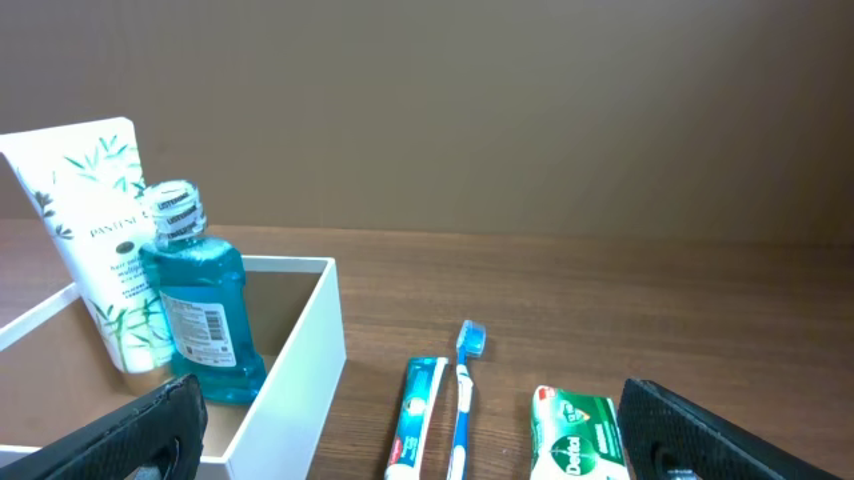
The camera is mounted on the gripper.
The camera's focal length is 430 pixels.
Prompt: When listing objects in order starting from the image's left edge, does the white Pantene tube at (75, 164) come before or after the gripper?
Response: before

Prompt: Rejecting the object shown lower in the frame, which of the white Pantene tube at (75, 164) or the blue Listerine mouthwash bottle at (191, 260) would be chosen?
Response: the white Pantene tube

